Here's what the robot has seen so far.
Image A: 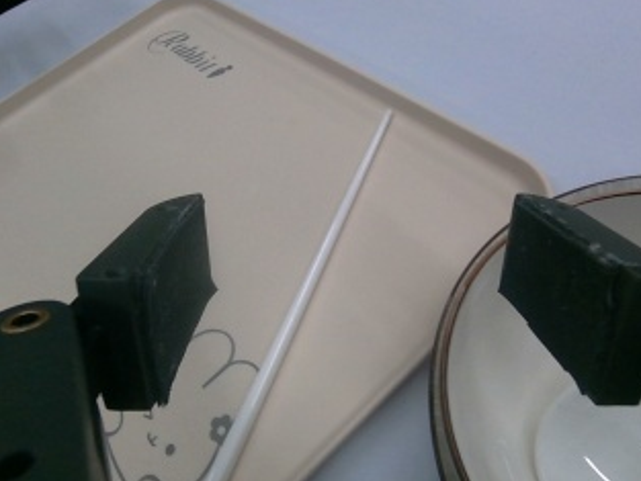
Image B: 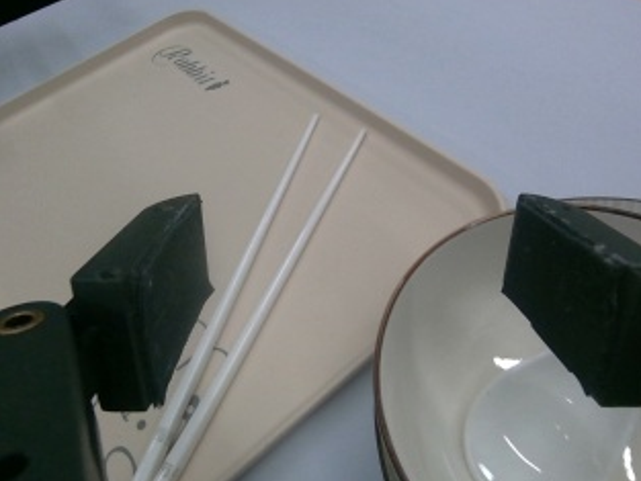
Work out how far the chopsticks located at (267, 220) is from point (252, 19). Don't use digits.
Twenty-seven centimetres.
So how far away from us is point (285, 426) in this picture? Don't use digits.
Eighteen centimetres.
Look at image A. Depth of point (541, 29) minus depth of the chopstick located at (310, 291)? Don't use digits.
Seven centimetres.
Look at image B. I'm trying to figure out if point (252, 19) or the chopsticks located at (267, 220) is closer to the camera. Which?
The chopsticks located at (267, 220).
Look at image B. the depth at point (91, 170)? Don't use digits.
Thirty-three centimetres.
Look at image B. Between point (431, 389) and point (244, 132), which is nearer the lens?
Point (431, 389).
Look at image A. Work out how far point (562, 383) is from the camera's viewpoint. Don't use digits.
Fourteen centimetres.
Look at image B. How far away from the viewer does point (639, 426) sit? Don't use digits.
Fourteen centimetres.
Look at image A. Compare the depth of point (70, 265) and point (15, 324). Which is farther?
Point (70, 265).
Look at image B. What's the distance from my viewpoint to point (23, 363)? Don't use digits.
Six centimetres.
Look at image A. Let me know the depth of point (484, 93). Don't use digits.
Twenty-six centimetres.
